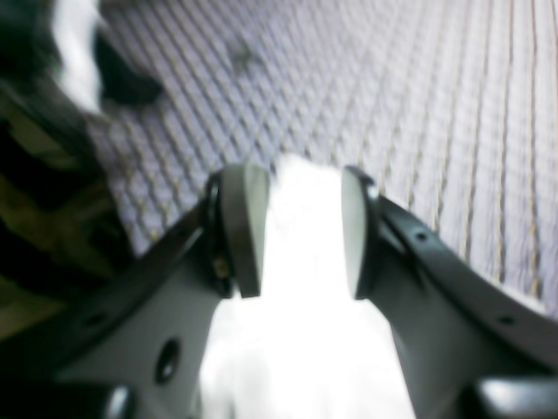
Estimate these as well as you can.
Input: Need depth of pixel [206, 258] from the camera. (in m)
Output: 0.089 m
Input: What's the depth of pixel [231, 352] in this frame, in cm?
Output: 25.7 cm
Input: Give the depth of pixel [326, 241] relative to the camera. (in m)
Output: 0.293 m
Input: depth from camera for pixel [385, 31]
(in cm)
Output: 41.5 cm
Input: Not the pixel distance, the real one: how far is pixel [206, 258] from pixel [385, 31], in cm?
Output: 44.2 cm
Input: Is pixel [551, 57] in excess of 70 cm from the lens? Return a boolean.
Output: false
